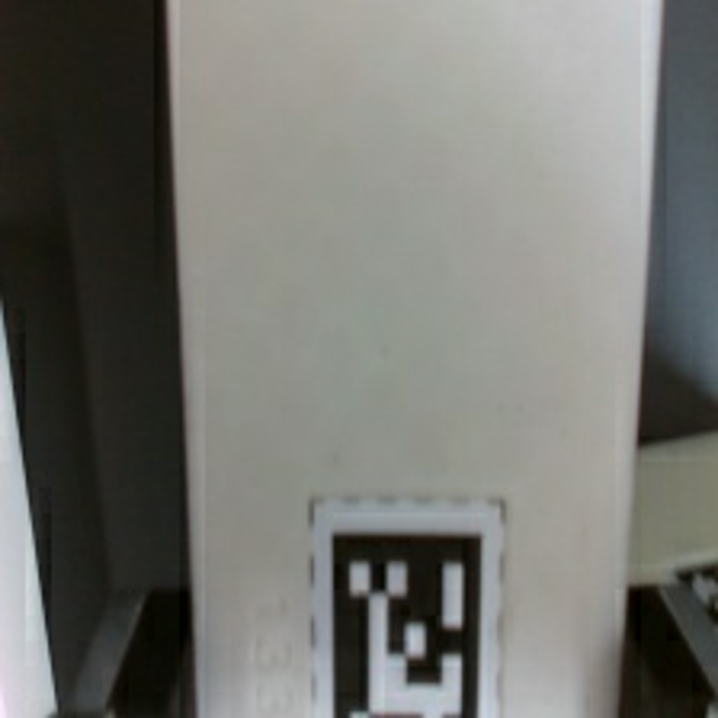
Using depth, how far is the point at column 149, row 399 from the point at column 4, row 556? A rough figure will do. Reply in plain English.
Answer: About 8 centimeters apart.
distance from camera to the point at column 46, row 296? A rough figure will do. Reply in plain English.
Answer: It's about 23 centimeters away.
Checking: how far is the point at column 110, row 190 from my camera right now? A rough figure will do. Reply in plain English.
Answer: Roughly 22 centimeters.
If I'm looking through this camera, how far away is the point at column 49, row 447? A rough figure will do. Reply in plain English.
Answer: It's roughly 23 centimeters from the lens.
